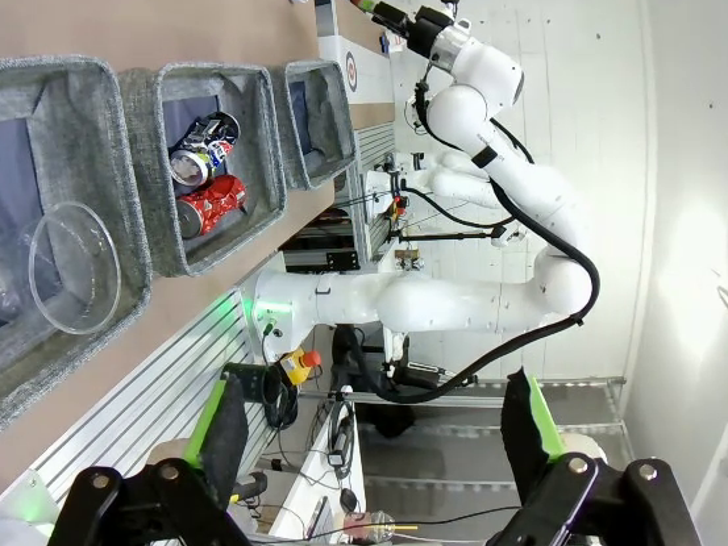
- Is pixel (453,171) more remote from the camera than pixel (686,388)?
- No.
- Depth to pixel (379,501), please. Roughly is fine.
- 3.2m.
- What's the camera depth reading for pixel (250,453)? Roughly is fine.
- 1.0m.
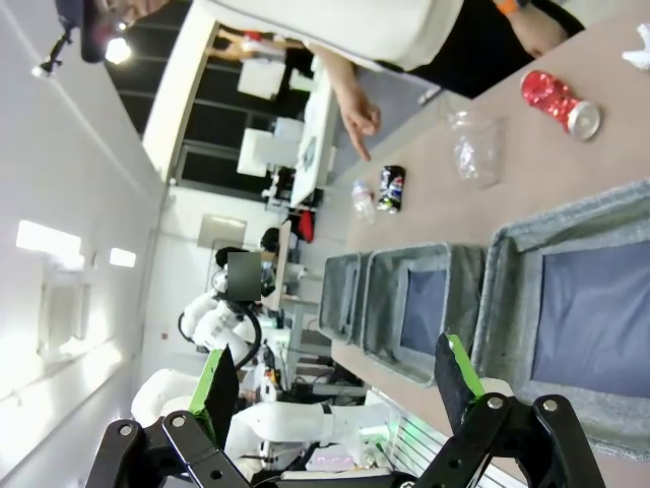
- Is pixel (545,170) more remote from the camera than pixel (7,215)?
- No.
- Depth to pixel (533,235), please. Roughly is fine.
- 0.4m.
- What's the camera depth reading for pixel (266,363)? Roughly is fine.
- 2.7m.
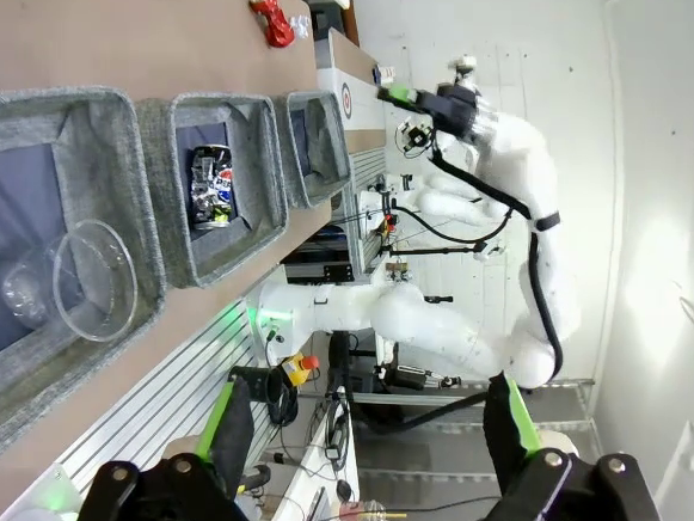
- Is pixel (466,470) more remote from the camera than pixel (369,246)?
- Yes.
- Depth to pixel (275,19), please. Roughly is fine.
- 0.7m.
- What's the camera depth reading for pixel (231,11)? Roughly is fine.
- 0.7m.
